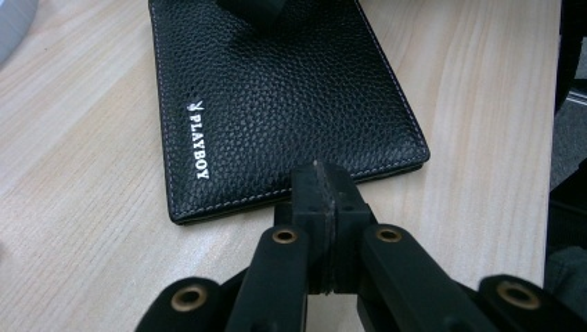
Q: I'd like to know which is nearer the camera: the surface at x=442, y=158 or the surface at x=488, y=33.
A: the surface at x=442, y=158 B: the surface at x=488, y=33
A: A: the surface at x=442, y=158
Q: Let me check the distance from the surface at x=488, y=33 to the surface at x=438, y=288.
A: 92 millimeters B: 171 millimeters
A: B: 171 millimeters
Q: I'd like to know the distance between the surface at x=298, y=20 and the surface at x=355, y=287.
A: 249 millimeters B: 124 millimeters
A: B: 124 millimeters
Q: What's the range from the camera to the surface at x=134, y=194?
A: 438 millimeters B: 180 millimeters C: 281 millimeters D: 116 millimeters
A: D: 116 millimeters
